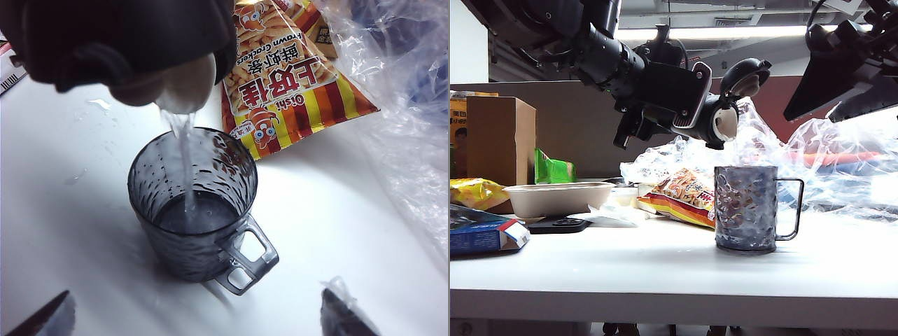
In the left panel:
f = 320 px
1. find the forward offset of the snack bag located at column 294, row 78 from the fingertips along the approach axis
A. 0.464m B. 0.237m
B. 0.237m
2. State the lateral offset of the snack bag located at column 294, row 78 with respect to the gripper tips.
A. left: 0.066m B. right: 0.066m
B. right: 0.066m
